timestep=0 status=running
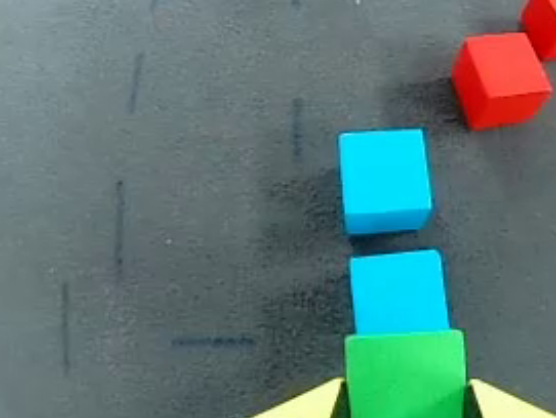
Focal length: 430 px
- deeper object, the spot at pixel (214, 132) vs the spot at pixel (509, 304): The spot at pixel (214, 132)
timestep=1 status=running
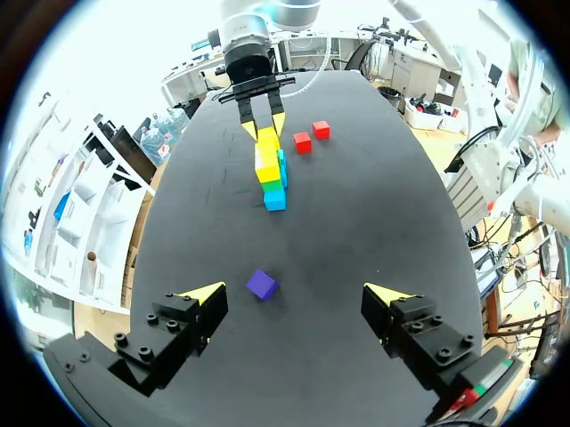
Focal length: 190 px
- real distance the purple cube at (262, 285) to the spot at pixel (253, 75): 33 cm
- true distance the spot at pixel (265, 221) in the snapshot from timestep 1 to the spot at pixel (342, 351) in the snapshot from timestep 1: 24 cm
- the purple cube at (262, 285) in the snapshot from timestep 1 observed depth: 24 cm
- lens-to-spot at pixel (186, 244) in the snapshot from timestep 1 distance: 31 cm
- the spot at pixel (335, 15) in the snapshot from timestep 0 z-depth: 20 cm
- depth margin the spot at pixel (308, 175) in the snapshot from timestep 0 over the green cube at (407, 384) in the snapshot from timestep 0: 9 cm
